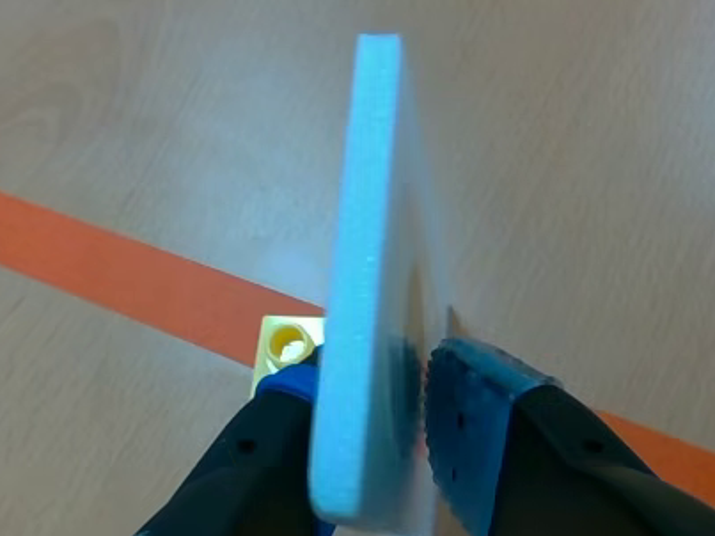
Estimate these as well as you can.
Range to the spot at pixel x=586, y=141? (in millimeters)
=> 175
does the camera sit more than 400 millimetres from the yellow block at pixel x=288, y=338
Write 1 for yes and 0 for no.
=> 0
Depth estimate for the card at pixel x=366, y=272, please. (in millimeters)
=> 90
